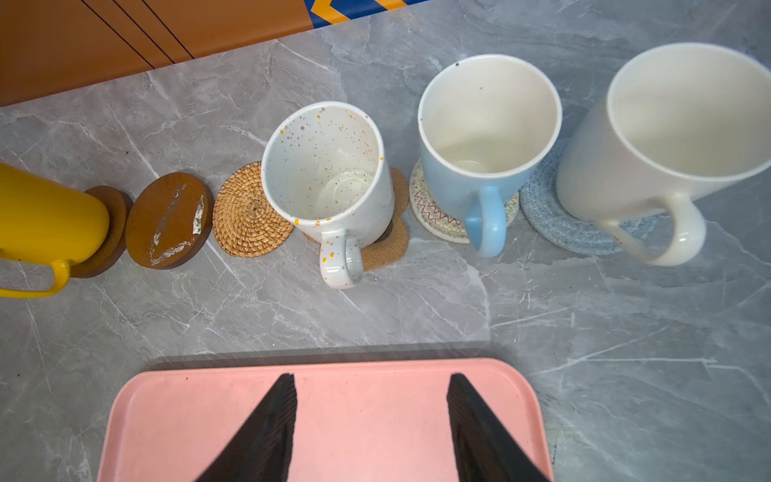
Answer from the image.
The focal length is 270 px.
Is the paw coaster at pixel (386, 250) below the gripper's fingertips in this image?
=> no
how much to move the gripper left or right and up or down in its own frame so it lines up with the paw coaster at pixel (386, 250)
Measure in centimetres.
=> right: 1.2 centimetres, down: 4.4 centimetres
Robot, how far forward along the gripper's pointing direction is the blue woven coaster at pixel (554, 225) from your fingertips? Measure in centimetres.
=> 15.3 centimetres
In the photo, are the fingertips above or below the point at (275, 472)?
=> above
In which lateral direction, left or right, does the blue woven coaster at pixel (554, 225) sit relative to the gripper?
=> right
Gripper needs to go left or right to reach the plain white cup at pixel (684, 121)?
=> right
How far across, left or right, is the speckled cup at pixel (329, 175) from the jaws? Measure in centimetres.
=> left: 4.4 centimetres
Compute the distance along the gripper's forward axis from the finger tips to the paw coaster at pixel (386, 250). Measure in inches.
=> 6.5 inches
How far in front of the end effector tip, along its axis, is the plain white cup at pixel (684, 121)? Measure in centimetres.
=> 12.7 centimetres
